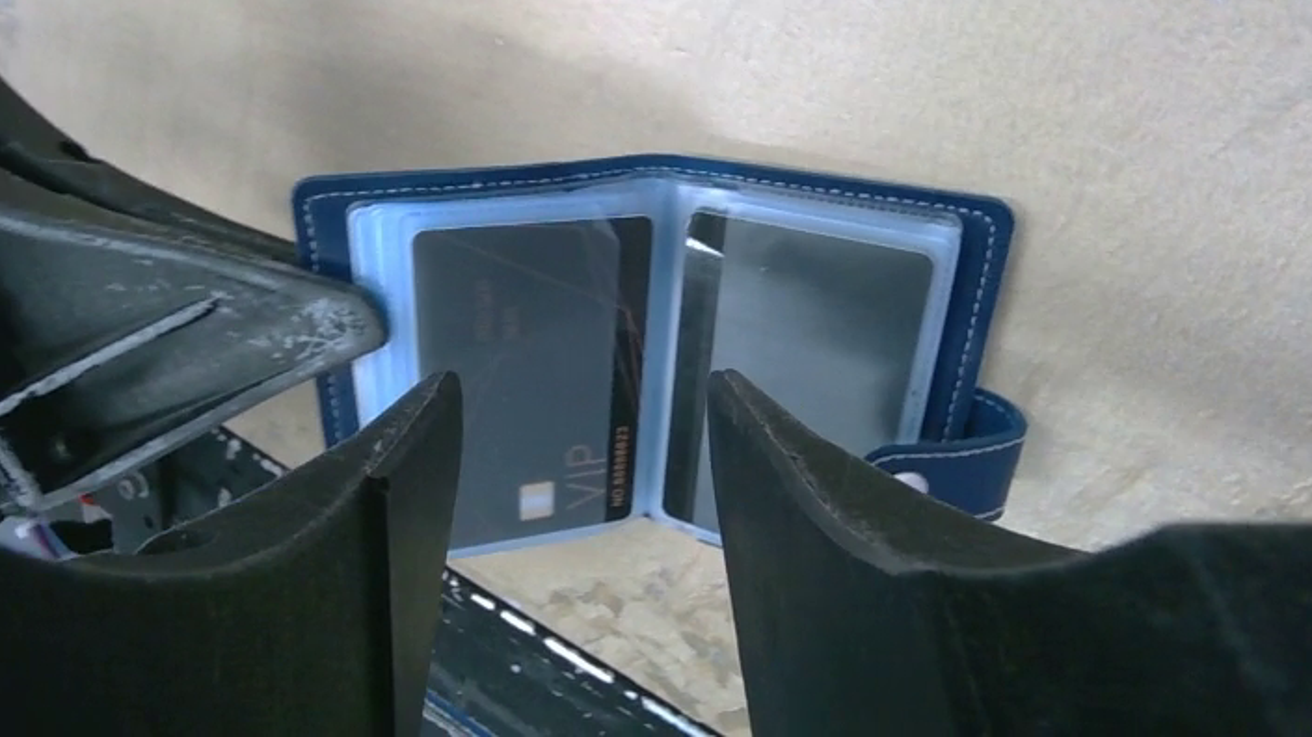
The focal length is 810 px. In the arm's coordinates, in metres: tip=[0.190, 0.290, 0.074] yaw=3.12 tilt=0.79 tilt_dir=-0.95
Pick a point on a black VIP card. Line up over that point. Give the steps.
Black VIP card: pixel (533, 367)
Spot straight below the gripper: (705, 309)
Error right in the image ≈ -0.032 m
Error up in the image ≈ -0.013 m
Image right, in the arm's axes = (cos(yaw), sin(yaw)) = (cos(3.12), sin(3.12)) = (-1.000, 0.022)
Image up, in the arm's axes = (-sin(yaw), cos(yaw)) = (-0.022, -1.000)
Move = error right * image right + error up * image up = -0.032 * (-1.000, 0.022) + (-0.013) * (-0.022, -1.000) = (0.032, 0.012) m
Goal = tip + move = (0.190, 0.290) + (0.032, 0.012) = (0.222, 0.302) m
Length of the move = sqrt(0.032^2 + 0.012^2) = 0.034 m
Already lined up (within 0.02 m)? 0.034 >= 0.02, so no
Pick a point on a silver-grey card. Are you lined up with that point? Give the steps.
Silver-grey card: pixel (814, 335)
Spot straight below the gripper: (705, 309)
Error right in the image ≈ 0.026 m
Error up in the image ≈ -0.002 m
Image right, in the arm's axes = (cos(yaw), sin(yaw)) = (cos(3.12), sin(3.12)) = (-1.000, 0.022)
Image up, in the arm's axes = (-sin(yaw), cos(yaw)) = (-0.022, -1.000)
Move = error right * image right + error up * image up = 0.026 * (-1.000, 0.022) + (-0.002) * (-0.022, -1.000) = (-0.026, 0.003) m
Goal = tip + move = (0.190, 0.290) + (-0.026, 0.003) = (0.164, 0.293) m
Length of the move = sqrt((-0.026)^2 + 0.003^2) = 0.026 m
Lined up (within 0.02 m)? 0.026 >= 0.02, so no
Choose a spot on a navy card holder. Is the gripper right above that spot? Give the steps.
Navy card holder: pixel (979, 293)
Spot straight below the gripper: (705, 309)
Error right in the image ≈ 0.059 m
Error up in the image ≈ 0.011 m
Image right, in the arm's axes = (cos(yaw), sin(yaw)) = (cos(3.12), sin(3.12)) = (-1.000, 0.022)
Image up, in the arm's axes = (-sin(yaw), cos(yaw)) = (-0.022, -1.000)
Move = error right * image right + error up * image up = 0.059 * (-1.000, 0.022) + 0.011 * (-0.022, -1.000) = (-0.059, -0.010) m
Goal = tip + move = (0.190, 0.290) + (-0.059, -0.010) = (0.131, 0.280) m
Length of the move = sqrt((-0.059)^2 + (-0.010)^2) = 0.060 m
Lined up (within 0.02 m)? 0.060 >= 0.02, so no
